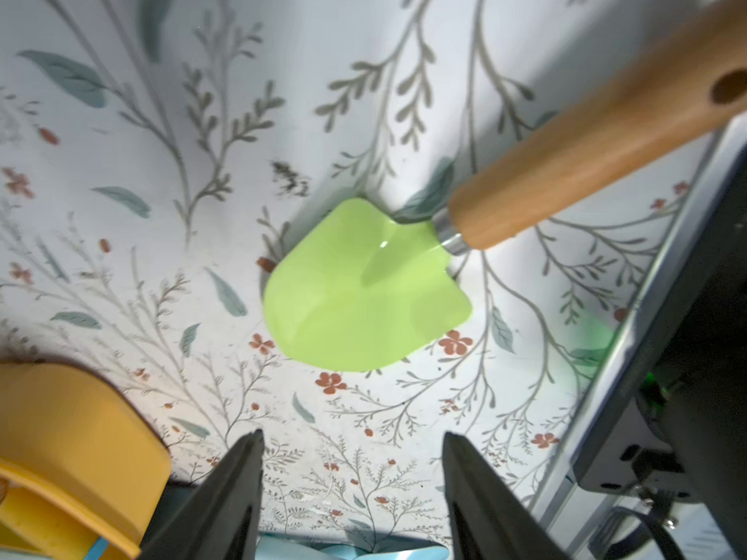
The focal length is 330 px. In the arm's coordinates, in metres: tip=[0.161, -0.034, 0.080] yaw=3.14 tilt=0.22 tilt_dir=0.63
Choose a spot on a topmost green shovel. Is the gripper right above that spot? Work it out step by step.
Topmost green shovel: at (365, 297)
Going straight down, the gripper lands at: (384, 295)
Offset right in the image: about -0.009 m
Offset up in the image: about -0.004 m
Image right, in the arm's axes = (cos(yaw), sin(yaw)) = (cos(3.14), sin(3.14)) = (-1.000, 0.002)
Image up, in the arm's axes = (-sin(yaw), cos(yaw)) = (-0.002, -1.000)
Move = offset right * image right + offset up * image up = -0.009 * (-1.000, 0.002) + (-0.004) * (-0.002, -1.000) = (0.009, 0.004) m
Goal = tip + move = (0.161, -0.034) + (0.009, 0.004) = (0.170, -0.030) m
Distance to move = sqrt(0.009^2 + 0.004^2) = 0.010 m
Lined up (within 0.02 m)? 0.010 < 0.02, so yes
